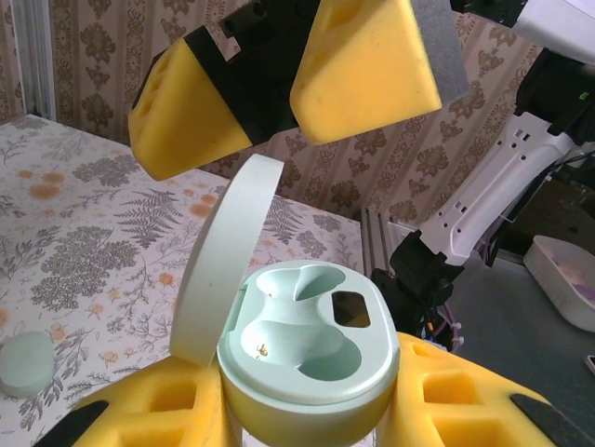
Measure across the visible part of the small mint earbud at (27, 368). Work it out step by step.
Actual size: about 6.4 cm
Edges: (27, 332), (27, 398)
Size in the image = 398 - 332 = 66 px
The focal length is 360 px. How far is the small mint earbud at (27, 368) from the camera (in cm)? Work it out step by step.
Distance = focal length * actual size / size in the image = 360 * 6.4 / 66 = 34.9 cm
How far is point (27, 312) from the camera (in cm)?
39.6
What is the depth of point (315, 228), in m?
0.705
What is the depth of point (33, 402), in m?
0.331
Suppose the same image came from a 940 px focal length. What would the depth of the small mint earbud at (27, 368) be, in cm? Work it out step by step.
Distance = focal length * actual size / size in the image = 940 * 6.4 / 66 = 91.2 cm
